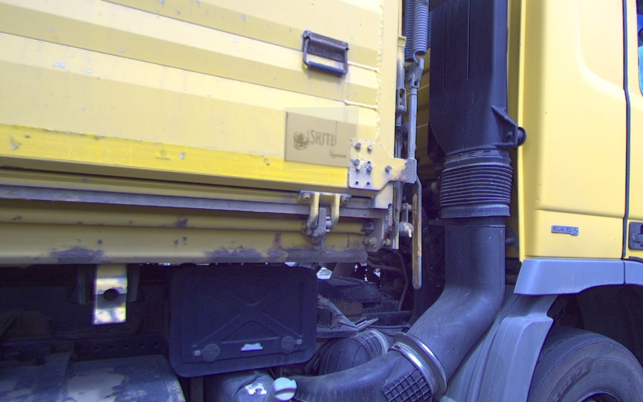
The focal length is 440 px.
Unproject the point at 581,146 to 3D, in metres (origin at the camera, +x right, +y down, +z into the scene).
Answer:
(1.03, -0.21, 1.67)

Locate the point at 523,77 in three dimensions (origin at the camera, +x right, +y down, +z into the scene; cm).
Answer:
(74, -43, 157)

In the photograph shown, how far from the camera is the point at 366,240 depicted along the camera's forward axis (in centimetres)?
275

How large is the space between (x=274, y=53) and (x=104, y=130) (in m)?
0.50

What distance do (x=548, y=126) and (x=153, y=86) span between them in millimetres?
1373

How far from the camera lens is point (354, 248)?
2.93 m

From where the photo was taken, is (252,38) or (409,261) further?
(409,261)

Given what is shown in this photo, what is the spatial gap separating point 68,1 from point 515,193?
1.49 m

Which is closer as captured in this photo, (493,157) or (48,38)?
(48,38)

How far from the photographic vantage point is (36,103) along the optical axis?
1.18 metres

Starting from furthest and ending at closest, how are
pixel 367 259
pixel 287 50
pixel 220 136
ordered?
1. pixel 367 259
2. pixel 287 50
3. pixel 220 136

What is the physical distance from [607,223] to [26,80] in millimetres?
1954

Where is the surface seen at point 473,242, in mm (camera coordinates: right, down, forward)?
(558, 146, 1565)

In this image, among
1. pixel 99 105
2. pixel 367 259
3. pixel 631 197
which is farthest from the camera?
pixel 367 259

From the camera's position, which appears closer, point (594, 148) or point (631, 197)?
point (594, 148)

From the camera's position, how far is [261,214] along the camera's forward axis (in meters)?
1.20

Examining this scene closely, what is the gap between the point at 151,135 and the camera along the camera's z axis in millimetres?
1327

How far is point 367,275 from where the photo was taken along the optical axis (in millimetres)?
3021

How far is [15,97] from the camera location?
115cm

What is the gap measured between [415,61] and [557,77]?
0.62m

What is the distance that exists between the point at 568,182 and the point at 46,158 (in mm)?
1619

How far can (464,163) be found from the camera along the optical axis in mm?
1683

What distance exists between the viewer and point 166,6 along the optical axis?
42.3 inches
